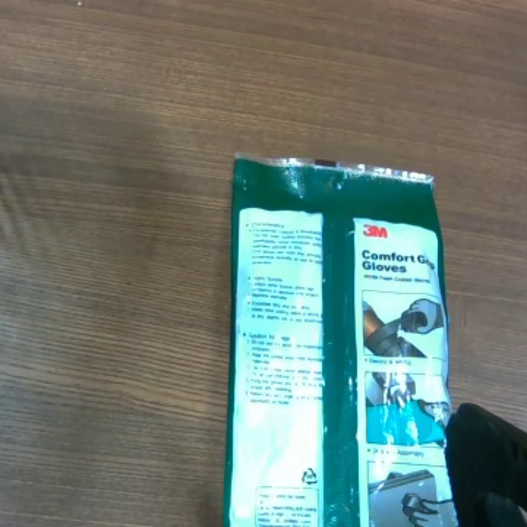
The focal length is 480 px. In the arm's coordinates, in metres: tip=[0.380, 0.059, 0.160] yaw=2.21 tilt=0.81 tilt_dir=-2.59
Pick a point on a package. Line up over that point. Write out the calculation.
Package: at (338, 363)
Spot straight below the gripper: (171, 436)
Error right in the picture ≈ 0.091 m
Error up in the picture ≈ 0.039 m
Picture right, in the arm's axes = (cos(yaw), sin(yaw)) = (cos(2.21), sin(2.21)) = (-0.597, 0.803)
Picture up, in the arm's axes = (-sin(yaw), cos(yaw)) = (-0.803, -0.597)
Move = error right × picture right + error up × picture up = 0.091 × (-0.597, 0.803) + 0.039 × (-0.803, -0.597) = (-0.086, 0.050) m
Goal = tip + move = (0.380, 0.059) + (-0.086, 0.050) = (0.294, 0.109) m
Length of the move = √((-0.086)² + 0.050²) = 0.099 m
Lined up before the move (within 0.02 m)? 0.099 ≥ 0.02, so no
